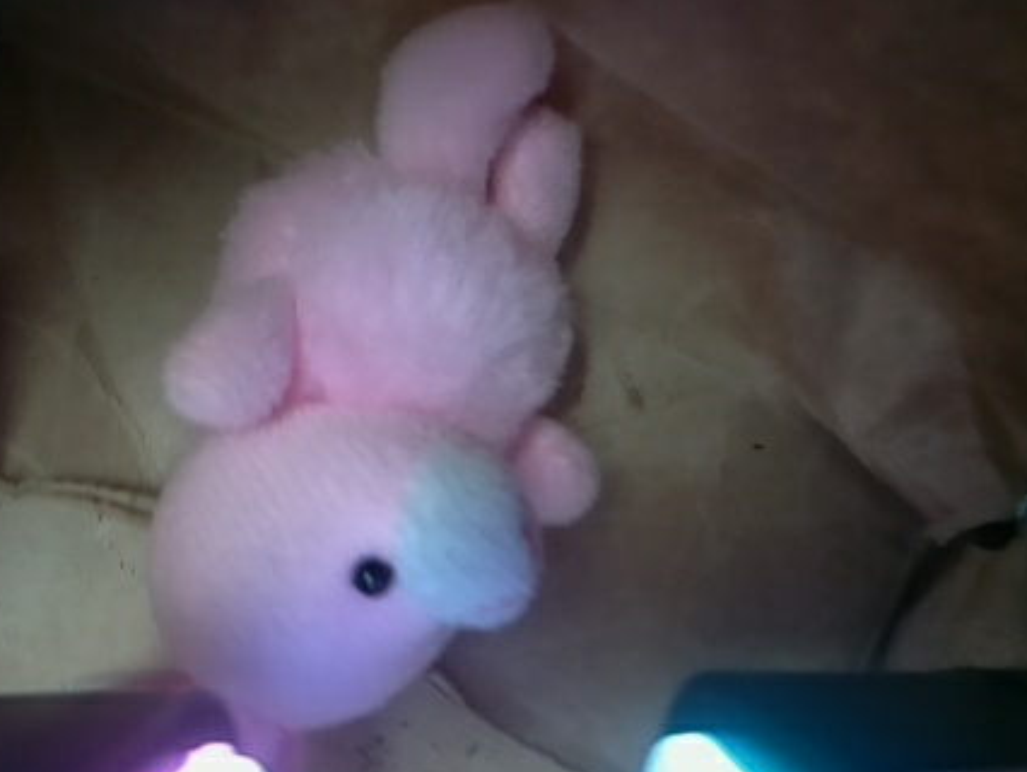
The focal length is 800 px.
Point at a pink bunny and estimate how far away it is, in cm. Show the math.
Position in the image: (372, 363)
Endpoints: (167, 383), (565, 360)
Apparent size = √((565 - 167)² + (383 - 360)²) = 399 px
Actual size ≈ 4.7 cm
Distance from the camera = focal length × actual size / apparent size = 800 × 4.7 / 399 = 9.4 cm
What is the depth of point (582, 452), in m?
0.100
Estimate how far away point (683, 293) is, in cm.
11.4
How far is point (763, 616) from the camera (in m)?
0.114
